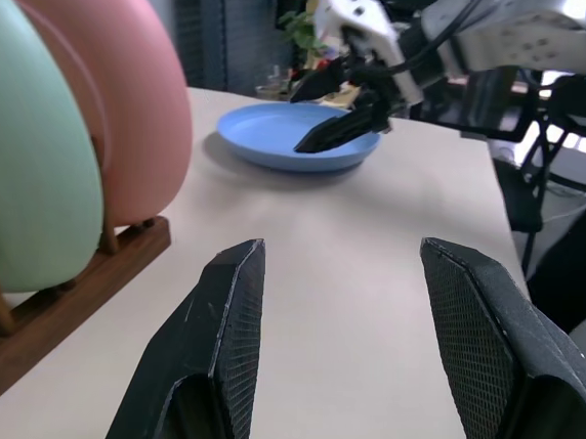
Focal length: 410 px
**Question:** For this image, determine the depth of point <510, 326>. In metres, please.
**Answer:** 0.062 m

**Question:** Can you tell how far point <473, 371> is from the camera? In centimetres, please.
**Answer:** 7.1 cm

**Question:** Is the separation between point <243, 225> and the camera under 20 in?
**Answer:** Yes

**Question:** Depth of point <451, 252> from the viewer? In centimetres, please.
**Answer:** 8.5 cm

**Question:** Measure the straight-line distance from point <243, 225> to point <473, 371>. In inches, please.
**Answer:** 11.1 in

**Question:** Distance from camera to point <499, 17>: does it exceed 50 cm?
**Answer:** No

